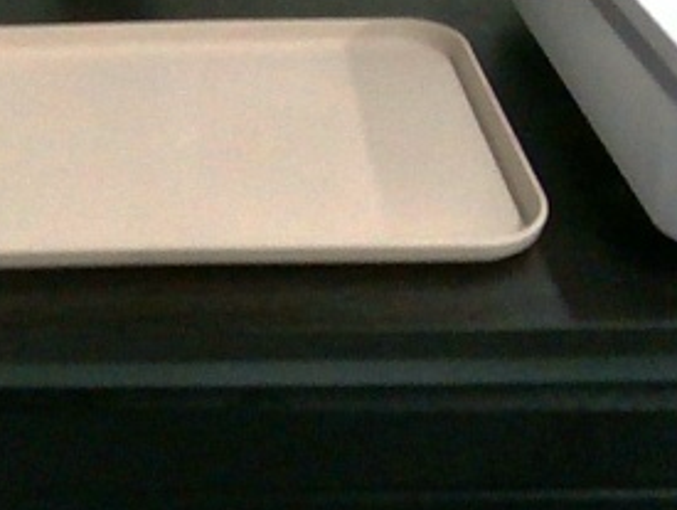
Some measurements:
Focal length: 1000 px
- Distance from camera to the spot at pixel (340, 190): does it exceed 900 mm? (Y/N)
- N
- Distance from camera to the spot at pixel (121, 156): does it exceed 740 mm? (Y/N)
- N
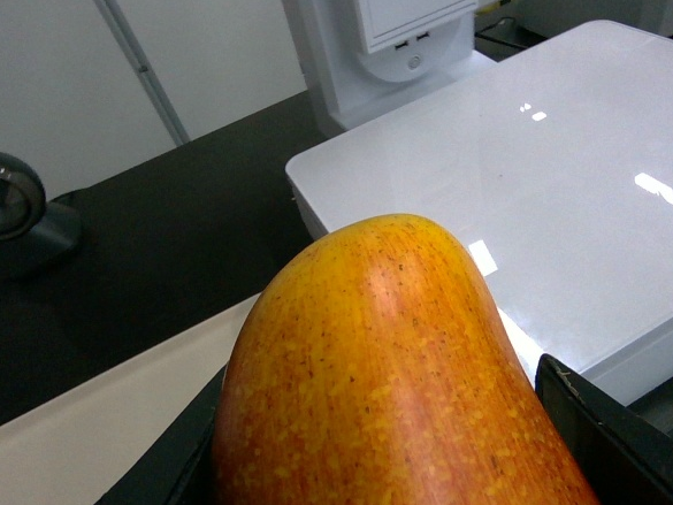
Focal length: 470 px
- Distance from camera to the spot at pixel (589, 68): does it exceed 900 mm? (Y/N)
- N
- Distance from camera to the spot at pixel (490, 418): does it exceed 150 mm? (Y/N)
- N
